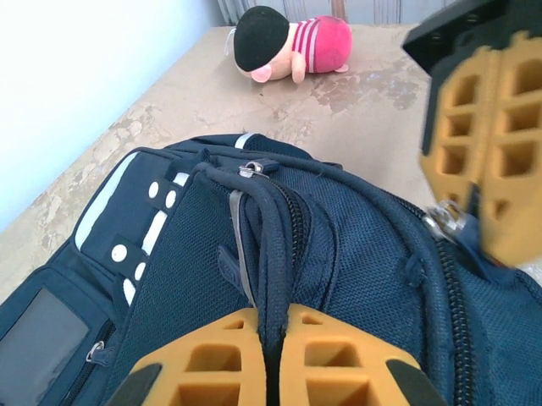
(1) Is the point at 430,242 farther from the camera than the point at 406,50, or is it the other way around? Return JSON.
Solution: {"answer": "point at 406,50"}
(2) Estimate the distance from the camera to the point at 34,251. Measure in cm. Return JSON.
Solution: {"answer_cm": 43.0}
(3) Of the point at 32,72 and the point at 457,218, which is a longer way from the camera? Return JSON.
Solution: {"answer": "point at 32,72"}
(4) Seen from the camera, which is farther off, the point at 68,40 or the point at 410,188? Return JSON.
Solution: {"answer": "point at 68,40"}
